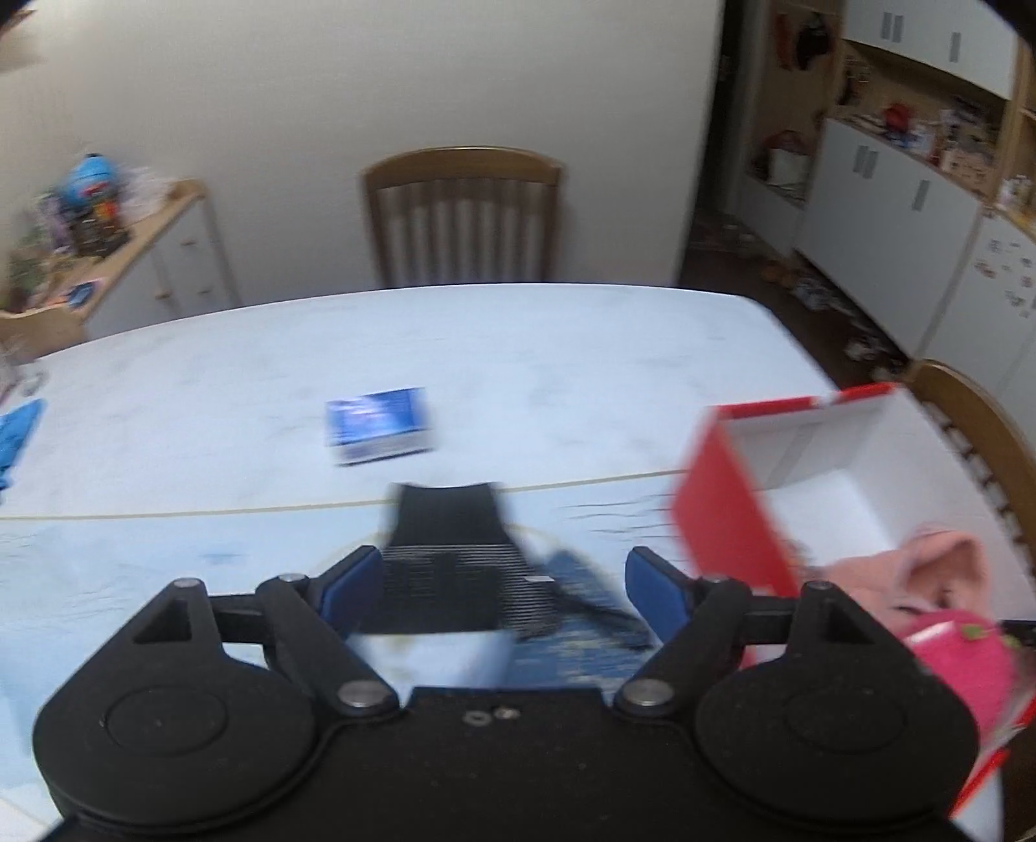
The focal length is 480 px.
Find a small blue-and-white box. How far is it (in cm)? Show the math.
Location: (382, 425)
Endpoints: (329, 434), (426, 417)
Span in pixels = sqrt((426 - 329)^2 + (434 - 417)^2) = 98 px
True span: about 7.9 cm
Distance = focal length * true span / span in pixels = 480 * 7.9 / 98 = 38.7 cm
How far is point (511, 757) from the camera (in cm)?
4.9
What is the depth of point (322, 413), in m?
0.416
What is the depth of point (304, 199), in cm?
99.7
